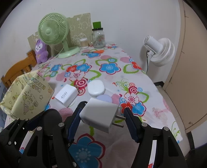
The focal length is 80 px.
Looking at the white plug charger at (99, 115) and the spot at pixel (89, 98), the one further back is the spot at pixel (89, 98).
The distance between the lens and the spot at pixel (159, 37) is 54 cm.
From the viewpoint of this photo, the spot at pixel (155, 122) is 14 cm away.
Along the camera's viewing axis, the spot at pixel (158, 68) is 85 cm out.
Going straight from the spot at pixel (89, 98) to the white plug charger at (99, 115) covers 12 cm.
